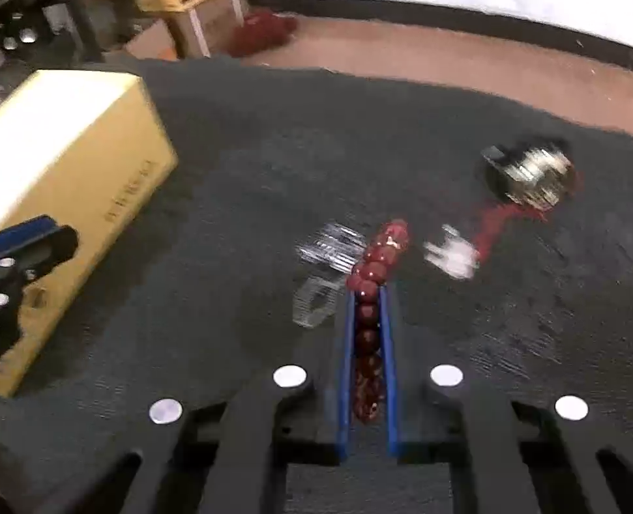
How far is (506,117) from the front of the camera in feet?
1.147

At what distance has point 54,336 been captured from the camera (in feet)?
0.961

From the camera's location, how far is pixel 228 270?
30.4 cm

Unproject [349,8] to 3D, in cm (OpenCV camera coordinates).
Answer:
(11.0, -100.3, 140.0)

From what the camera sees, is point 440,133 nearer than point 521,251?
No

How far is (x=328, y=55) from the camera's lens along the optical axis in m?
1.293

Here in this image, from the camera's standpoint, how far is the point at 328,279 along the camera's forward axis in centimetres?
28.4

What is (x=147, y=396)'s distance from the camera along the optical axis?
255 millimetres

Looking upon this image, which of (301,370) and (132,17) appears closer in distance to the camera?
(301,370)

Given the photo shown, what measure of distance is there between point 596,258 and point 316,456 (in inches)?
10.89

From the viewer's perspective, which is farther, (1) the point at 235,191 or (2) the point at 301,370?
(1) the point at 235,191

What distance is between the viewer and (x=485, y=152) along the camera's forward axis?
32.6cm

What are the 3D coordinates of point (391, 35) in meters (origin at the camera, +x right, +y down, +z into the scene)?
(0.268, -0.829, 1.320)

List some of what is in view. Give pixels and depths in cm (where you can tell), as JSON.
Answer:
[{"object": "yellow box", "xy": [60, 192], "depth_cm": 27.1}, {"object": "red bead bracelet", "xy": [376, 277]}]

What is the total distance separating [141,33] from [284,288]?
121.7 cm

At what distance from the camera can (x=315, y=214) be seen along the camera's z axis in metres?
0.320

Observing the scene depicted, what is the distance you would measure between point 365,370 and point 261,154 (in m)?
0.295

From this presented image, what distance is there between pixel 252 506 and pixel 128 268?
31.0 centimetres
